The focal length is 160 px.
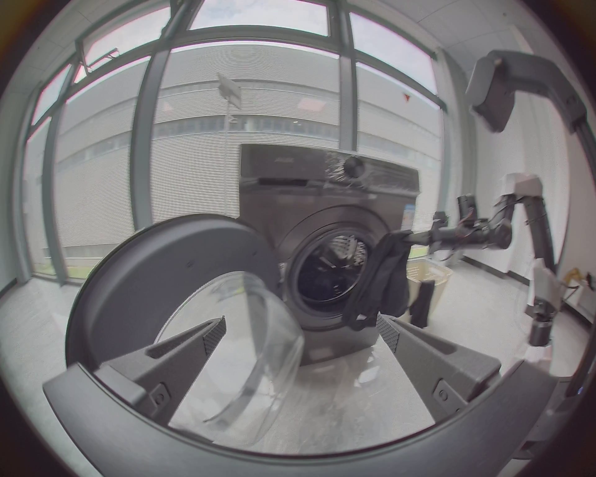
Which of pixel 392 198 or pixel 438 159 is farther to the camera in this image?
pixel 438 159

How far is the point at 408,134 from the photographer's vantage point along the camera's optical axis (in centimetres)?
120.2

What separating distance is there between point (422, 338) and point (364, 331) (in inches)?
27.69

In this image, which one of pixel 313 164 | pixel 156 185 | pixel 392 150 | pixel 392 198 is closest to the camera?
pixel 313 164

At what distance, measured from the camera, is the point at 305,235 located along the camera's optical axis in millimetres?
434

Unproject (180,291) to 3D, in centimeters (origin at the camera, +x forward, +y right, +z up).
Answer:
(14.5, -12.7, -5.8)

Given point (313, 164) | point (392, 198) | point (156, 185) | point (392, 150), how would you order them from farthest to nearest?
point (392, 150)
point (156, 185)
point (392, 198)
point (313, 164)

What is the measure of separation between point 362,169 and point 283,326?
42.8 centimetres

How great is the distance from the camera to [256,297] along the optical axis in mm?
260

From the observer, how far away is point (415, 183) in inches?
17.77

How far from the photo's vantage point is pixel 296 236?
1.402 ft

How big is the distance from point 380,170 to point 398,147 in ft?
4.093

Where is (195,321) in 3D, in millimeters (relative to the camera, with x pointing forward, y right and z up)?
(163, -126, -102)

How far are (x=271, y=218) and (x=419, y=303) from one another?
2.593 feet

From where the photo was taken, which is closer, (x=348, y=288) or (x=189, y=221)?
(x=189, y=221)

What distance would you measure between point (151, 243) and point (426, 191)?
217.0 centimetres

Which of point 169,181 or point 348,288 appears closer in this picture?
point 348,288

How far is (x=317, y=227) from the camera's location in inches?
17.08

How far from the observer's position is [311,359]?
59.3cm

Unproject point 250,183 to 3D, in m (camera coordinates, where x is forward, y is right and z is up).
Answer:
(0.355, -0.110, 0.128)

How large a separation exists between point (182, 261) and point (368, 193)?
450mm

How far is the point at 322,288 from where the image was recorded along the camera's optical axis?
645 millimetres

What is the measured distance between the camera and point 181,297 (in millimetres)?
147
